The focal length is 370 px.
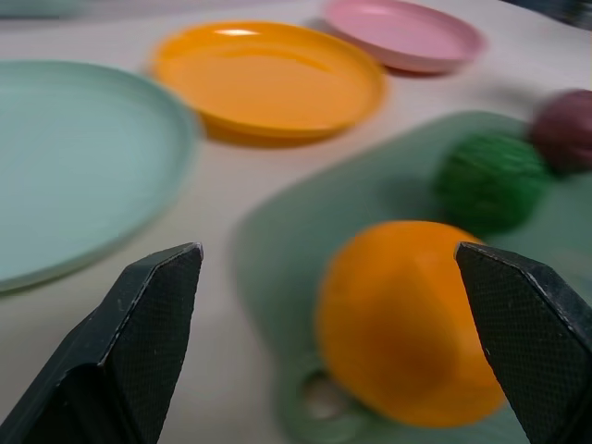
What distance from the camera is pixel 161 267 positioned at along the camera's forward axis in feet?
0.250

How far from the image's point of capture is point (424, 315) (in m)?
0.104

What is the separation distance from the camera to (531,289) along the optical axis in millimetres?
71

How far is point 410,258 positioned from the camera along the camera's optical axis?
11.6 centimetres

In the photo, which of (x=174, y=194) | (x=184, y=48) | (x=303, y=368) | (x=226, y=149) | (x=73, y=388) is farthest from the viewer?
(x=184, y=48)

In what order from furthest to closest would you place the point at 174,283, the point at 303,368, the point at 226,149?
the point at 226,149, the point at 303,368, the point at 174,283

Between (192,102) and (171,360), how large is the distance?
0.709 ft

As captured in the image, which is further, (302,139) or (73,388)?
(302,139)

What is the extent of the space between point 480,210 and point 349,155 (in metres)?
0.097

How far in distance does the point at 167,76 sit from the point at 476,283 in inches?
10.93

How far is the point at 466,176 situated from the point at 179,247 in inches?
6.06

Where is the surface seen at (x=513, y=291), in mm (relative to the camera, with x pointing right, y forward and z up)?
(46, 76, -14)

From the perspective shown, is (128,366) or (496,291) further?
(496,291)

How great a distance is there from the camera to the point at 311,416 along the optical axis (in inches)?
5.24

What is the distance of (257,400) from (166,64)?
0.270 meters

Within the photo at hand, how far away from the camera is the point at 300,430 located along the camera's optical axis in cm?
13.0

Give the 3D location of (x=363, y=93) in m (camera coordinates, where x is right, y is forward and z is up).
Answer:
(0.058, 0.317, 0.113)

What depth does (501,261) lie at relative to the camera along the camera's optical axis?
0.266 feet

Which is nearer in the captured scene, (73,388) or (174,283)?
(73,388)

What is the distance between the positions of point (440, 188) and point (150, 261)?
6.68 inches

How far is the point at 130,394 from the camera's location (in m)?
0.062

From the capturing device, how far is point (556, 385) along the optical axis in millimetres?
64

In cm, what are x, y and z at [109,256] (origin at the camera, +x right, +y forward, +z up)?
(-9.0, 17.5, -1.6)
